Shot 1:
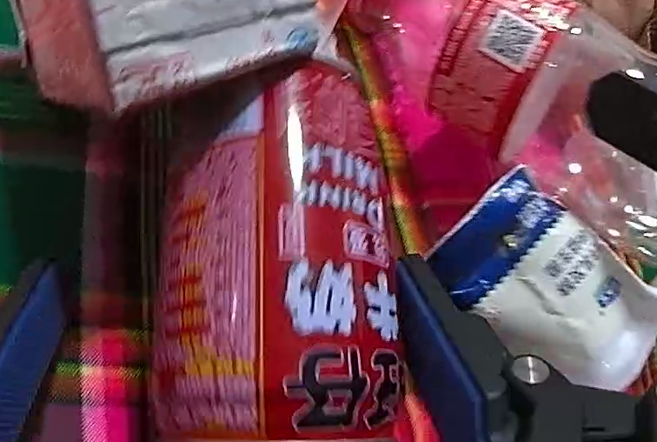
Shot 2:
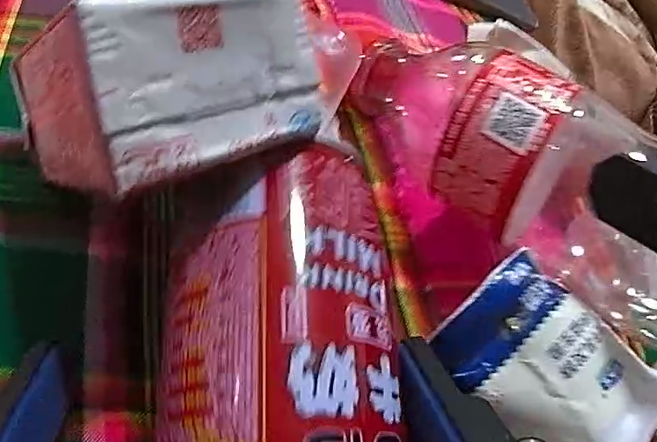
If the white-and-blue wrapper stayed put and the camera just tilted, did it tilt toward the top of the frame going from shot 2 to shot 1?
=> No.
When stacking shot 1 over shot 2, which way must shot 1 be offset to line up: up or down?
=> Down.
